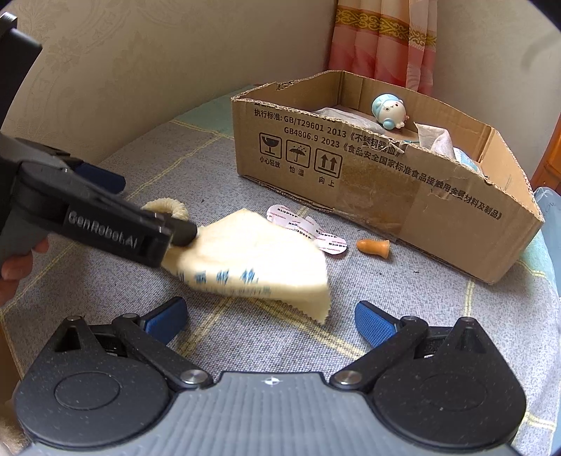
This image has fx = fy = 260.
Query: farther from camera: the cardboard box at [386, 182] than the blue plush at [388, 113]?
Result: No.
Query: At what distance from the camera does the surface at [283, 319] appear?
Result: Around 148 mm.
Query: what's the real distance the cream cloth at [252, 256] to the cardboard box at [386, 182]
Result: Around 101 mm.
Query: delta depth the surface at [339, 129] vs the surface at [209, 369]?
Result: Around 27 mm.
